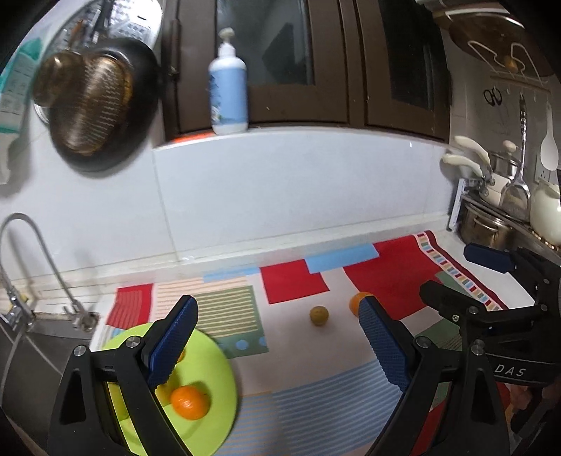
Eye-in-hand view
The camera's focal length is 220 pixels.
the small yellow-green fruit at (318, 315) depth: 28.3 centimetres
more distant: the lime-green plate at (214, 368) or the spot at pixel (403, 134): The spot at pixel (403, 134)
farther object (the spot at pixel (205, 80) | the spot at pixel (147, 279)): The spot at pixel (147, 279)
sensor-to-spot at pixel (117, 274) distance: 33.7 centimetres
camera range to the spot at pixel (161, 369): 6.3 centimetres
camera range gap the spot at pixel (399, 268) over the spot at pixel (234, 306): 5.0 centimetres
